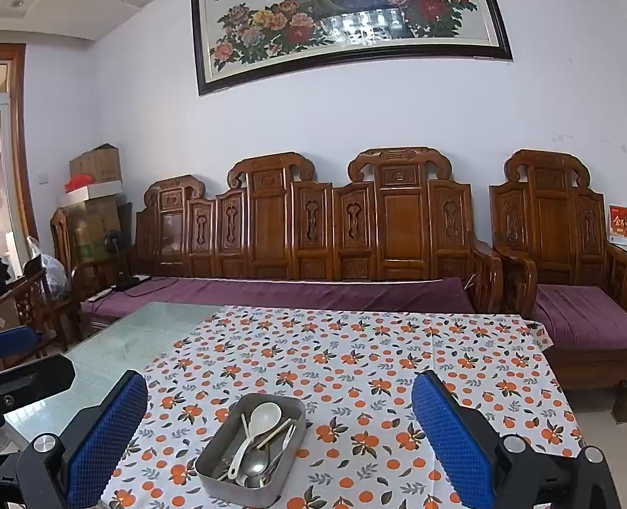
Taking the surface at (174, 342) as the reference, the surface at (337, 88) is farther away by 71 centimetres.
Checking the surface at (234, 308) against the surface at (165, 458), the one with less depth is the surface at (165, 458).
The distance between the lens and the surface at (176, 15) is 170 centimetres.
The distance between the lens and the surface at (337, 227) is 167 centimetres.
